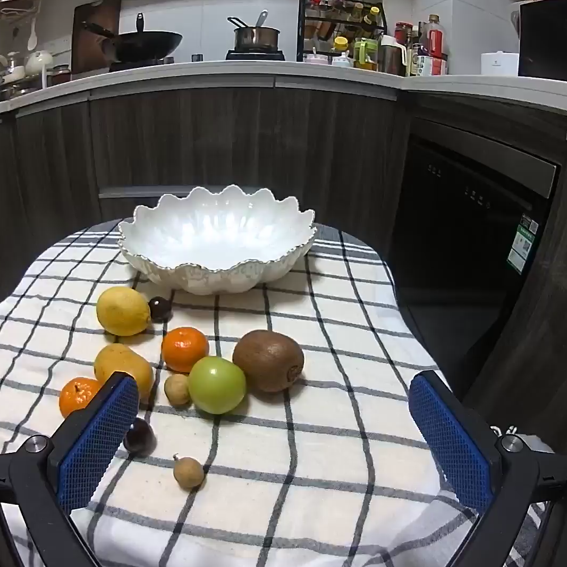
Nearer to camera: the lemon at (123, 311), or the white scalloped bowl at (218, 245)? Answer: The lemon.
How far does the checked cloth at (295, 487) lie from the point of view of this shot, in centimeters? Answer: 20.7 cm.
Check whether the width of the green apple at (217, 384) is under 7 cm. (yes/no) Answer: Yes.
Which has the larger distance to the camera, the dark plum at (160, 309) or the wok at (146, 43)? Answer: The wok.
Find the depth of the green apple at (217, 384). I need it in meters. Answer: 0.245 m.
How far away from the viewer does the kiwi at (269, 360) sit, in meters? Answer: 0.266 m.
